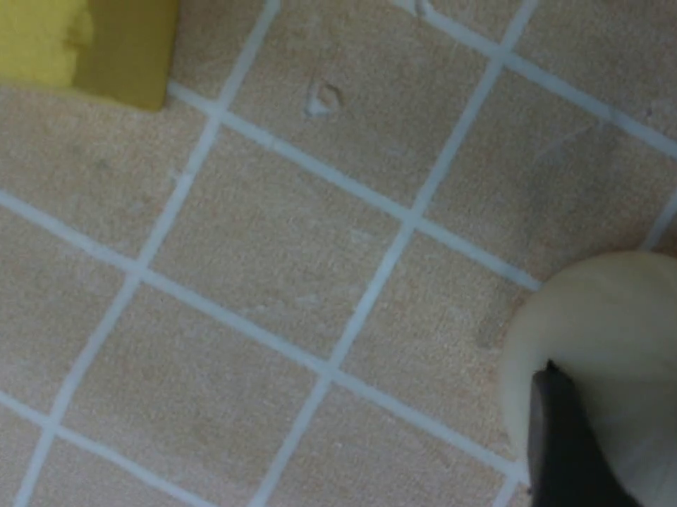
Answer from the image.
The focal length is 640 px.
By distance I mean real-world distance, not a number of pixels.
From the spot at (635, 415), how far is the spot at (277, 315)? Tell me briefly.
It comes to 78 millimetres.
From this vantage point, how far off is the spot at (469, 104)? Tell me briefly.
Around 137 millimetres.
quick q: the spot at (136, 476) farther from cam than the spot at (635, 415)?
Yes
Compute the depth of the spot at (525, 360) in camera coordinates. Tell me briefly.
117 millimetres, roughly.
Roughly how far is the spot at (553, 315) from the spot at (674, 214) in the actual scene? Tell me briefly.
Roughly 40 millimetres in a straight line.
